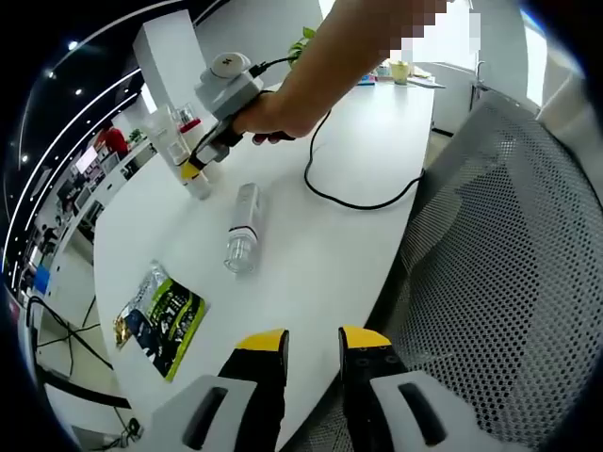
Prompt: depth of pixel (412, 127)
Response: about 0.345 meters

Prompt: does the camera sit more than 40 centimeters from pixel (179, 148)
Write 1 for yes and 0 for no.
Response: 0

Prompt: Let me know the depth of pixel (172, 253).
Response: about 0.245 meters

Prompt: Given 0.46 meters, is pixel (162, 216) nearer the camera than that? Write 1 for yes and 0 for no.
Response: 1

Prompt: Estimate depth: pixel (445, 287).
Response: about 0.130 meters

